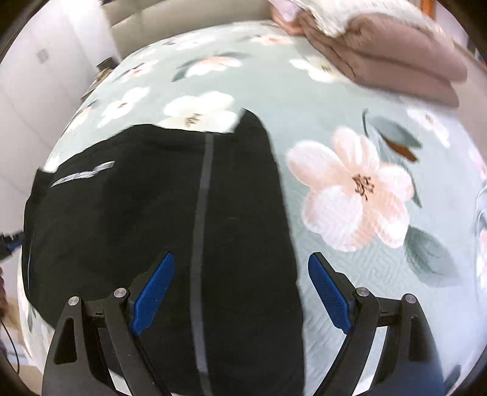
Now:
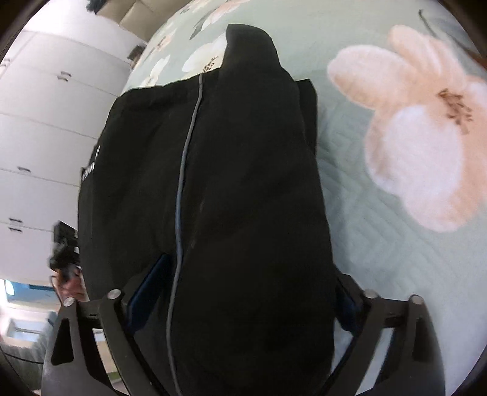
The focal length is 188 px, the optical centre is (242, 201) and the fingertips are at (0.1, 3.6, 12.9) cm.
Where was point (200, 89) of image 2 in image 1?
[207, 147]
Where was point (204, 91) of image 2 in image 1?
[216, 153]
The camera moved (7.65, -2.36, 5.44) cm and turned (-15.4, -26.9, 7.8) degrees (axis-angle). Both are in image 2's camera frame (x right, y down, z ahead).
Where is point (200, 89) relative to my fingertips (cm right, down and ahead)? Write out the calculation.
Match in image 1: (207, 147)
Lens distortion: significant, but it mostly cancels in the depth
Corrected for the turn = (207, 147) rotated by (15.4, 26.9, -7.8) degrees = (287, 84)
Disparity in x = 287 - 200 = 87 px
Pixels from centre = 287 - 242 = 45 px
Depth = (focal length * move right - pixels from centre * move ahead) / disparity = (188 * 7.65 - 45 * 5.44) / 87 = (1438.2 - 244.8) / 87 = 1193.4 / 87 = 13.7 cm
Right of the camera: about -3.7 cm
Down from the camera: about -9.6 cm
From the fingertips = (right, down, depth) - fingertips = (-3.7, -9.6, 13.7) - (0.1, 3.6, 12.9) = (-3.8, -13.2, 0.8) cm
Between the fingers? no
